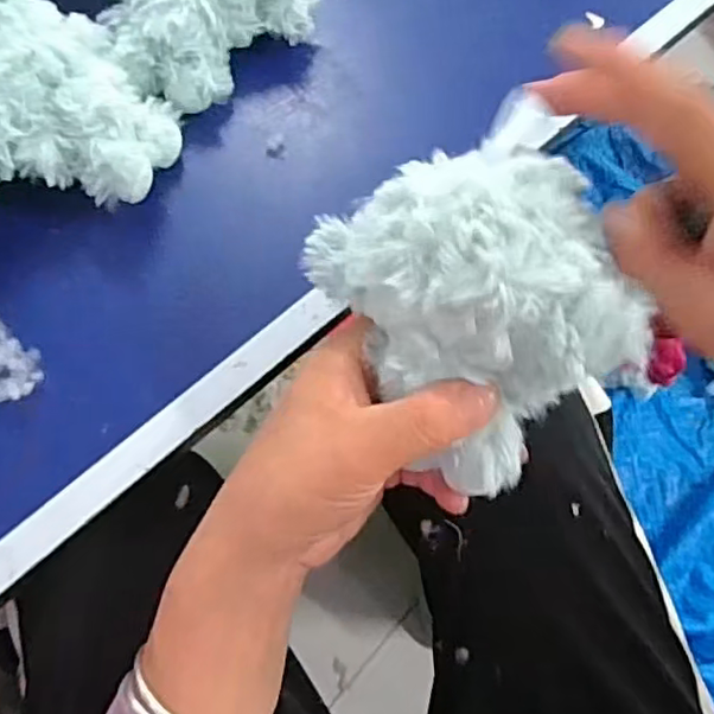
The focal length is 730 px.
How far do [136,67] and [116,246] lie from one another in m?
0.10

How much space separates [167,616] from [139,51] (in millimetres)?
286

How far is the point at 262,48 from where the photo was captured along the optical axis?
433 mm

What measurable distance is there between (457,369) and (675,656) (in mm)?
254

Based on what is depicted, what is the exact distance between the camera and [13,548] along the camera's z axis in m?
0.33

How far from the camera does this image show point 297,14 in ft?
1.36

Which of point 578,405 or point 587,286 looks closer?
point 587,286

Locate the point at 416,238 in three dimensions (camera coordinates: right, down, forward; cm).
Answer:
(2.2, -4.3, 26.3)

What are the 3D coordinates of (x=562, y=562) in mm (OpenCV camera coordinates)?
(111, 111, 410)

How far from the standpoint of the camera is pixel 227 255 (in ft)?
1.31

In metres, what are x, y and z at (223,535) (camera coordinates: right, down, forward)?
(-0.054, 0.072, 0.302)

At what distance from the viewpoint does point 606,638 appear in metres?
0.40

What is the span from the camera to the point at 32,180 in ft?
1.16

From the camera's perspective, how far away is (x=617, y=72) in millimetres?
239

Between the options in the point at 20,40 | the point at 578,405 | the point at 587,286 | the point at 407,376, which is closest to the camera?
the point at 587,286

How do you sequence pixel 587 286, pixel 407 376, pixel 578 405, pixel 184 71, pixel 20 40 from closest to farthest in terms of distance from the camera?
pixel 587 286 < pixel 407 376 < pixel 20 40 < pixel 184 71 < pixel 578 405

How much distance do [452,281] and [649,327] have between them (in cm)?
7.0

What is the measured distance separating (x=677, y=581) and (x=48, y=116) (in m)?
0.82

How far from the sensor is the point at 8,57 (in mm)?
341

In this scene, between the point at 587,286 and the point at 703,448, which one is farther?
the point at 703,448

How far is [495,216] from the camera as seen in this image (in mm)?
254

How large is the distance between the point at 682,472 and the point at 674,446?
0.03 m

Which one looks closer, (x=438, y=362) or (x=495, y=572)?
(x=438, y=362)
